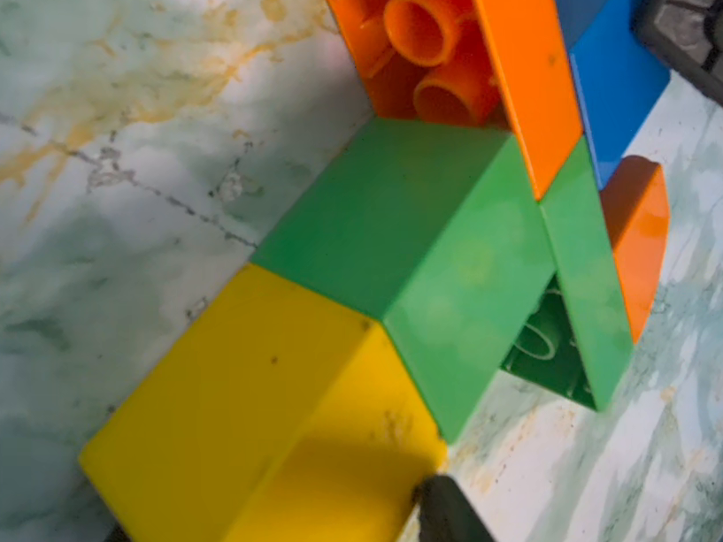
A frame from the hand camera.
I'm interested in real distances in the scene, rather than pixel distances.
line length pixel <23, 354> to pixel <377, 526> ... 6 centimeters
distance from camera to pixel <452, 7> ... 9 centimeters
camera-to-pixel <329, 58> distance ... 11 centimeters
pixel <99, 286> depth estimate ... 9 centimeters
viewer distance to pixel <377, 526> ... 9 centimeters
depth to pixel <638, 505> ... 30 centimeters
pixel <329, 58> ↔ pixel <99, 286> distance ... 6 centimeters
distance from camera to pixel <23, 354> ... 8 centimeters
